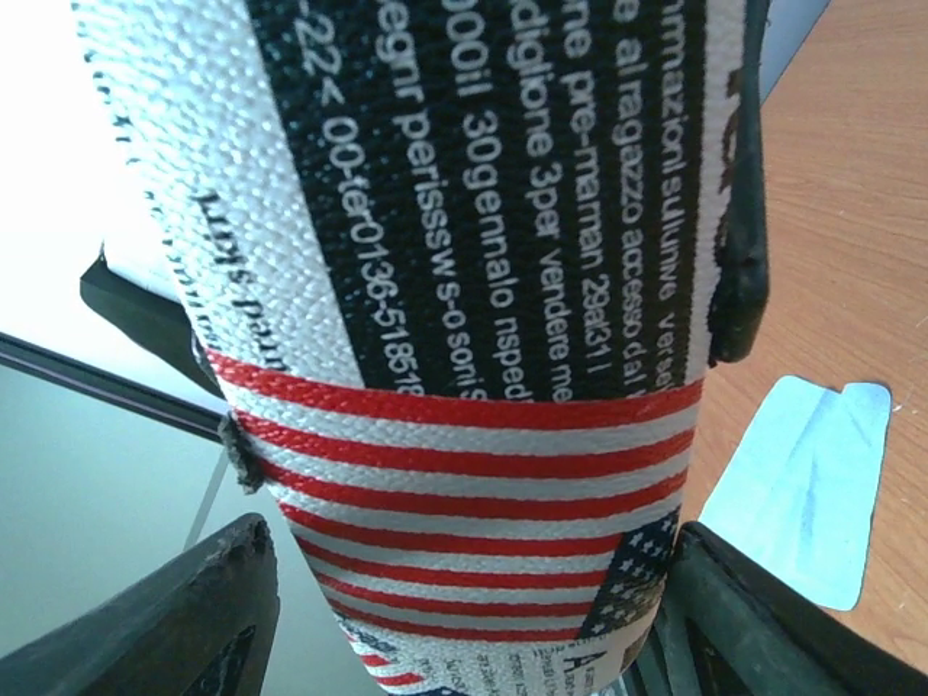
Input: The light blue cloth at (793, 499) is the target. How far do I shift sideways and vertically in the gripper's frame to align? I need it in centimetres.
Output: Right by 20.8 centimetres, down by 18.3 centimetres
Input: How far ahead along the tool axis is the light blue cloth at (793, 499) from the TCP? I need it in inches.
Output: 8.2 inches
